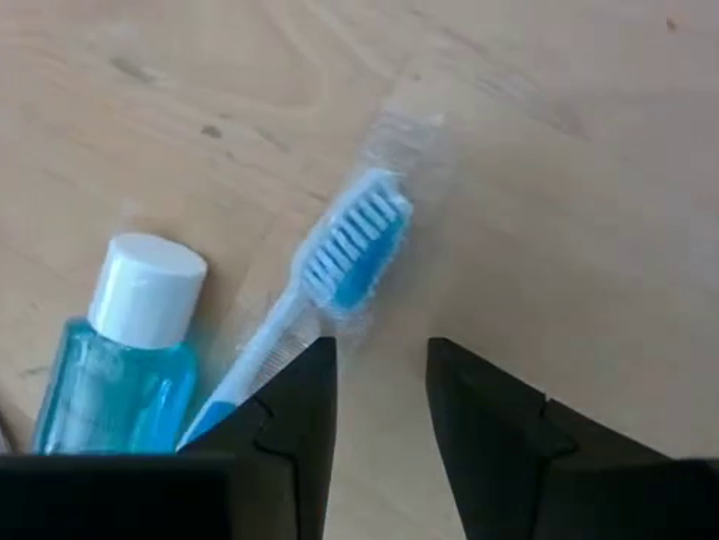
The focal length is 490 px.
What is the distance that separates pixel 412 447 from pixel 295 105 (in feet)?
0.278

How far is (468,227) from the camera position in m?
0.106

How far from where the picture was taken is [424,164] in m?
0.106

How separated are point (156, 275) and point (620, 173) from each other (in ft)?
0.329

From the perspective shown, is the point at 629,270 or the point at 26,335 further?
the point at 26,335

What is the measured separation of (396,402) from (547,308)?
40 mm

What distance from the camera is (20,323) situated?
13.8cm

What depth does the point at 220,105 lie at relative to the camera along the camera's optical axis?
0.377 ft

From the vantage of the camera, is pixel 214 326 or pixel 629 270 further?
pixel 214 326

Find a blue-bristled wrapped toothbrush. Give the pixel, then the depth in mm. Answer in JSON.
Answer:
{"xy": [322, 285], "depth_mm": 106}

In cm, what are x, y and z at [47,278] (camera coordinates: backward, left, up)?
(-13.4, 9.0, -0.2)

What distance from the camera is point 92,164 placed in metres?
0.125

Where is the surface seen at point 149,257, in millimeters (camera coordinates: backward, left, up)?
(-111, 49, 3)

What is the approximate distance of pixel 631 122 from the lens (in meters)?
0.097

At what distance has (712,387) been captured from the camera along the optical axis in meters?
0.100

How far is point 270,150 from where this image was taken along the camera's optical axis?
0.114 metres

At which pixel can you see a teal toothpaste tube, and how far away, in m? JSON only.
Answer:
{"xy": [138, 368], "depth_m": 0.112}

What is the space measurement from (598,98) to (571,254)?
31mm
